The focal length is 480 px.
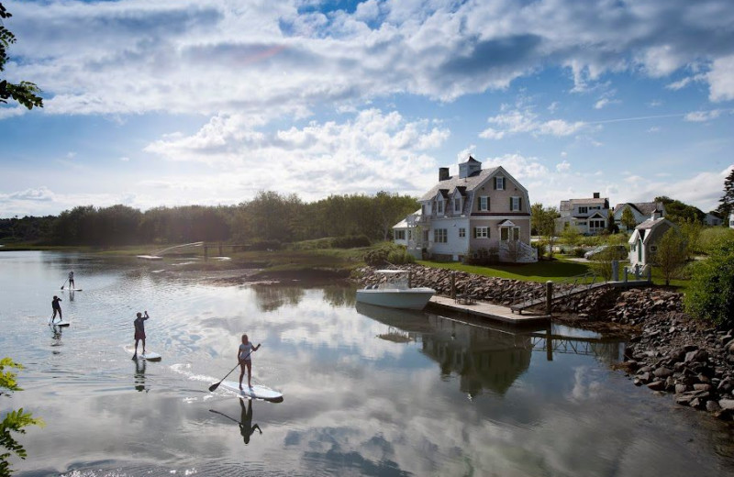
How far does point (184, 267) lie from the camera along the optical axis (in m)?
68.0

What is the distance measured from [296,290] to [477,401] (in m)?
30.5

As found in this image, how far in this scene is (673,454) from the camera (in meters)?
13.3

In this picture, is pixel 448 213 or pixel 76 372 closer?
pixel 76 372

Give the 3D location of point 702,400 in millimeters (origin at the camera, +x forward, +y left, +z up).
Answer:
(16406, -11499, -5553)

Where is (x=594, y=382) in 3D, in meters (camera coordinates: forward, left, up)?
(19.55, -9.31, -5.87)

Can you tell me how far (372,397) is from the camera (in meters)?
17.7

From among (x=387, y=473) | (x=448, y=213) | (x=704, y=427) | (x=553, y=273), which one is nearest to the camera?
(x=387, y=473)

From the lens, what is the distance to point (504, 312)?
30.8 m

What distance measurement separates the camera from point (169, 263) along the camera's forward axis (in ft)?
247

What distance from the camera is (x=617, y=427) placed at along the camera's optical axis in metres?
15.0

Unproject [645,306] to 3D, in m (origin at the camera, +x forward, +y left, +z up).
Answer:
(28.64, -16.67, -4.09)

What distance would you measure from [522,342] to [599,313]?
7784mm

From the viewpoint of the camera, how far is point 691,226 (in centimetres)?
4316

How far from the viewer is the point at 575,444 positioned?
14047 mm

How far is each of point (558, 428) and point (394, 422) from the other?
517 centimetres

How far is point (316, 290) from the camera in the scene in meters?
46.5

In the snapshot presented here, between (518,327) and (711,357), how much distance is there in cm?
1091

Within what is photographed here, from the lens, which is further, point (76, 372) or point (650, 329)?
point (650, 329)

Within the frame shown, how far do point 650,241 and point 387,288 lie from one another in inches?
808

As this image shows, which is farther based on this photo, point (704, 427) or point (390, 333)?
point (390, 333)

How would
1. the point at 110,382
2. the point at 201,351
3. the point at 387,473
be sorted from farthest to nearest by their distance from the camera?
the point at 201,351 > the point at 110,382 > the point at 387,473

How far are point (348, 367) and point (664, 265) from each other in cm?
2272
